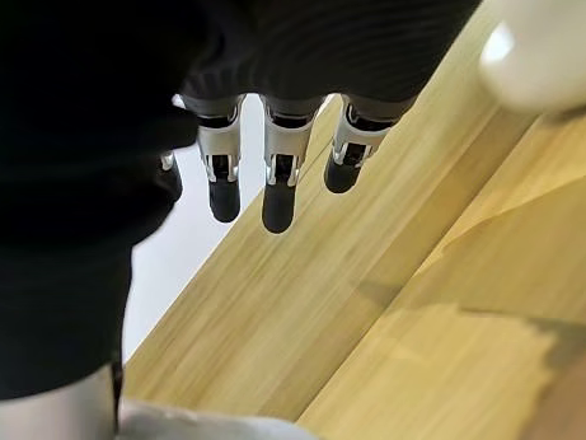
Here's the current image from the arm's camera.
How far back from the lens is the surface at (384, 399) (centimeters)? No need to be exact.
11
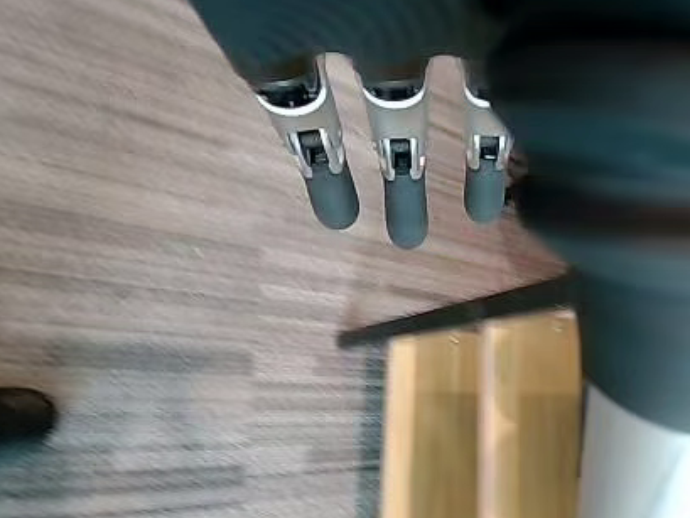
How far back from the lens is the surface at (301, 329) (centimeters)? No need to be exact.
65
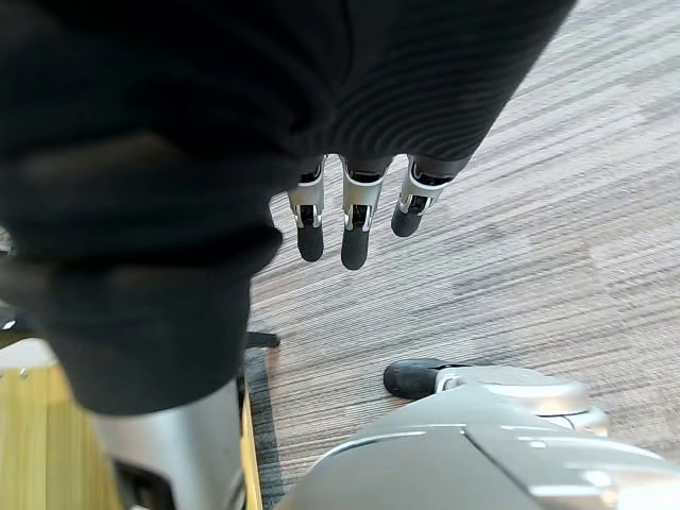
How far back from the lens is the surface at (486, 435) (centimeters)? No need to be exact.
9
